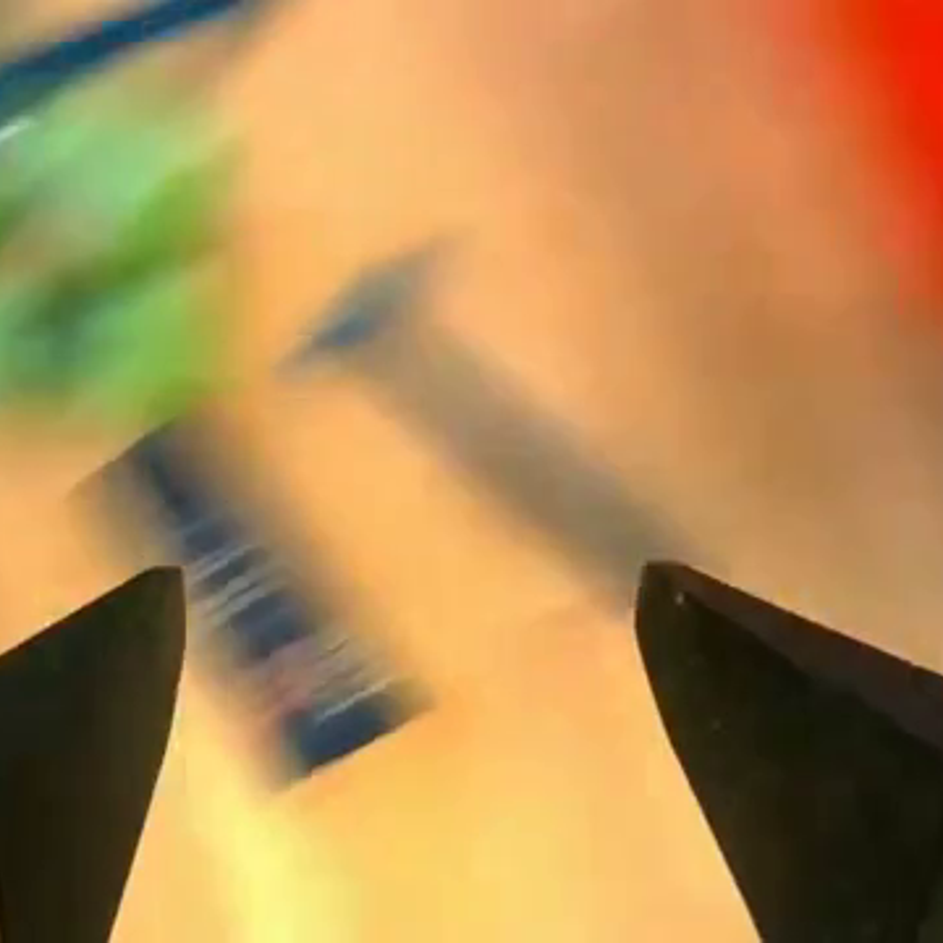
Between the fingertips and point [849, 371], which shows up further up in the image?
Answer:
point [849, 371]
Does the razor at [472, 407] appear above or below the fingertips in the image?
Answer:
above
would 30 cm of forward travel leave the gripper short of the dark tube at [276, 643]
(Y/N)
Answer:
N
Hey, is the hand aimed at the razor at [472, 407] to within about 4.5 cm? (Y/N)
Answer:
Y
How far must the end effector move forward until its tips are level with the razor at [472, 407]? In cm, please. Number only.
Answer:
11.8
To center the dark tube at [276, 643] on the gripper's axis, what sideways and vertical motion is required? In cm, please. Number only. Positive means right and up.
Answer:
(-3.1, -7.5)
